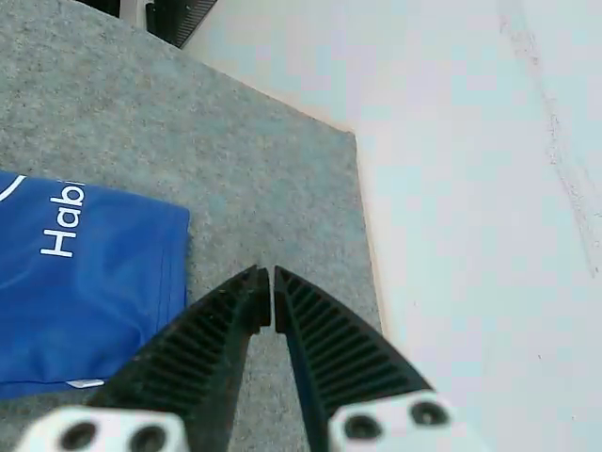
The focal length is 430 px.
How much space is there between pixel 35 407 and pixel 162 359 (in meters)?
0.229

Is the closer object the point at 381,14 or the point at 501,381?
the point at 501,381

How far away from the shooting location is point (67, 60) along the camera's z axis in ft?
1.158

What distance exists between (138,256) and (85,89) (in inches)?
6.07

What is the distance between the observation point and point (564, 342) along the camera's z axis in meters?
0.365

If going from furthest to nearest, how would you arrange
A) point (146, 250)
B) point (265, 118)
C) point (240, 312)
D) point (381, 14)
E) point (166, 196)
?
point (381, 14) → point (265, 118) → point (166, 196) → point (146, 250) → point (240, 312)

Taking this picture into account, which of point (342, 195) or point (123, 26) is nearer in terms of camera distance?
point (123, 26)

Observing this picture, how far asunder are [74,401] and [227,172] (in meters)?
0.230

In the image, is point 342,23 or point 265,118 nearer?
point 265,118

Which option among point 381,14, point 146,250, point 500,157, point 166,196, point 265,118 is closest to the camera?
point 146,250

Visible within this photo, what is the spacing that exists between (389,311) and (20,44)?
0.443 m

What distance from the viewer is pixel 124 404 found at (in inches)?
3.16

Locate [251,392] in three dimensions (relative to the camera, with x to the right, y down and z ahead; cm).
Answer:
(-3.7, 14.2, 35.6)

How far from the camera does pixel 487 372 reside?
0.411 metres

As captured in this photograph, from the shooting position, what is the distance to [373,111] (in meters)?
0.567

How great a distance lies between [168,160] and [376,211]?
271mm

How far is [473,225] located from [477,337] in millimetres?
112

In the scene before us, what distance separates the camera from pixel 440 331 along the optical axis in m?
0.453

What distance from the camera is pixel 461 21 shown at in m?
0.484

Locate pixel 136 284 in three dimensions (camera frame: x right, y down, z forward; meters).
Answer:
(-0.112, 0.045, 0.302)

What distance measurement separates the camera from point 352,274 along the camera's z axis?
48.8 centimetres

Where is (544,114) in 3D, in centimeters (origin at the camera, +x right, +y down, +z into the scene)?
(23.4, -10.1, 40.4)

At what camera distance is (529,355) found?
38.5 cm
